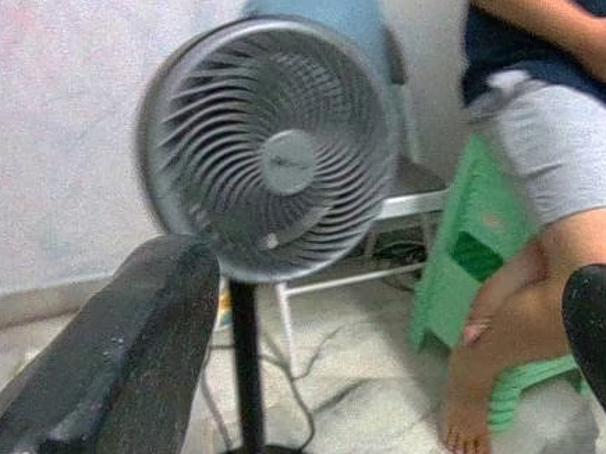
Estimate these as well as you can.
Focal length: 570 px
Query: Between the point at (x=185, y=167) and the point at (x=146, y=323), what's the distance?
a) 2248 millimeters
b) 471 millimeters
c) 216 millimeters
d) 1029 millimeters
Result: b)
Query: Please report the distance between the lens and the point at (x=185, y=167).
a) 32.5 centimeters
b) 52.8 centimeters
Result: b)
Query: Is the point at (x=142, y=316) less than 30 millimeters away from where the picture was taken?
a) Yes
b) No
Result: b)
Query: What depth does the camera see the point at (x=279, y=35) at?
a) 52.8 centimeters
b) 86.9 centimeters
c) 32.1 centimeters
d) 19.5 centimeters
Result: a)
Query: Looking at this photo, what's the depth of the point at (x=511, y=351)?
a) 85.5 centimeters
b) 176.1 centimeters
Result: a)
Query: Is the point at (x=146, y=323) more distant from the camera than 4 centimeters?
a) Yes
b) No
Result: a)
